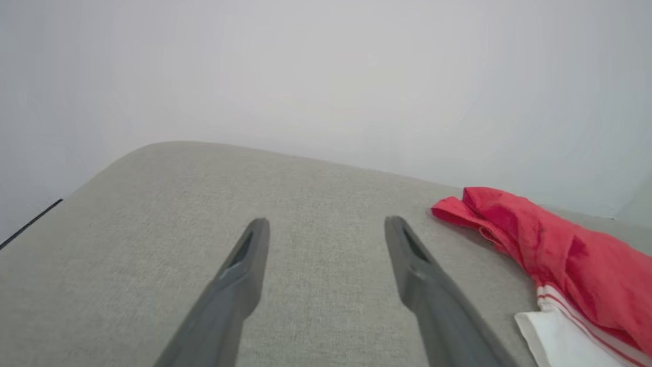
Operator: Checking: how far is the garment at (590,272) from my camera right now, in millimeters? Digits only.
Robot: 239
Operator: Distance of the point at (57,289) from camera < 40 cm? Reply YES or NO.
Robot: YES
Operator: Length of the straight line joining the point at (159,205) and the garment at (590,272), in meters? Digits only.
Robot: 0.407
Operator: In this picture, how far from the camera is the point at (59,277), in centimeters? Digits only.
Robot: 22.0
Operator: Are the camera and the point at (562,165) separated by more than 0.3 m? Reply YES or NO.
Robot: YES
